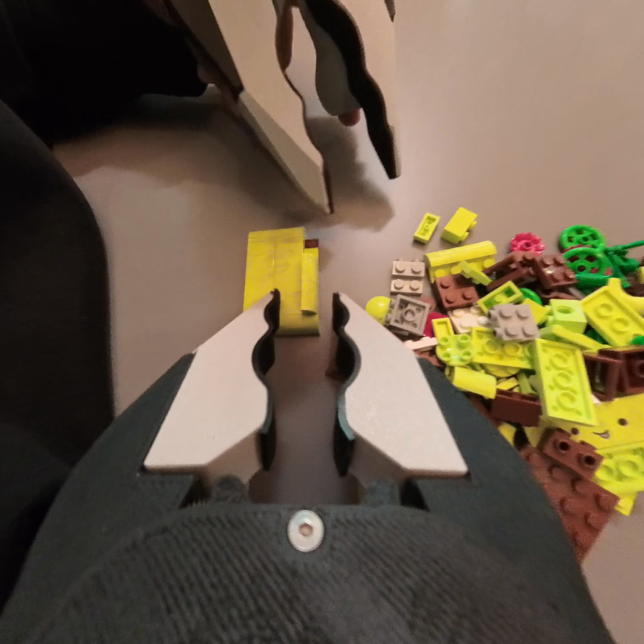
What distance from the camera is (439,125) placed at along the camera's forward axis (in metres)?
0.19

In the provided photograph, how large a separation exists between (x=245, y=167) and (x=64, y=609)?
21.6 centimetres

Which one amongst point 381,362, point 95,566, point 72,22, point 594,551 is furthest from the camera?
point 72,22

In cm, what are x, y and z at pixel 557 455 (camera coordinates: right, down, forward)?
(8.7, 5.0, 11.7)

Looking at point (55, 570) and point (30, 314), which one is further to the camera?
point (30, 314)

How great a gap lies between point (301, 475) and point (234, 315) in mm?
89

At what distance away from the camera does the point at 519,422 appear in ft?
0.41

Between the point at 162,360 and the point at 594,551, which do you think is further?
the point at 162,360

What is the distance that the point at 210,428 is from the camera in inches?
2.75

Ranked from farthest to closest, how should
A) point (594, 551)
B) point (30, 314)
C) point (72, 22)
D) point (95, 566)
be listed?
point (72, 22) > point (30, 314) > point (594, 551) > point (95, 566)

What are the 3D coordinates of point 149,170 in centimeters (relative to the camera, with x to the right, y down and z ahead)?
(-12.4, -10.7, 20.9)

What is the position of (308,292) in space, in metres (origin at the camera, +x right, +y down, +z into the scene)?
(-0.008, -0.015, 0.153)

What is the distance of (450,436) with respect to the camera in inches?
2.80

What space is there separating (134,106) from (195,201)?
0.385 feet

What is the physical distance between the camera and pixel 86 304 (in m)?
0.16

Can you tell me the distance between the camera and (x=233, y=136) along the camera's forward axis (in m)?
0.21

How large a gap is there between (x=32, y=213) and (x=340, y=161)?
0.586 ft

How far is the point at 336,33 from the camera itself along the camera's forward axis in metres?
0.14

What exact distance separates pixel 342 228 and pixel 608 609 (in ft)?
0.64

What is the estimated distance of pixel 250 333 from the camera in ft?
0.33

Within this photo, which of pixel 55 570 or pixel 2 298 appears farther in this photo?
pixel 2 298

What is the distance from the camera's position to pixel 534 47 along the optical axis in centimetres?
20.4
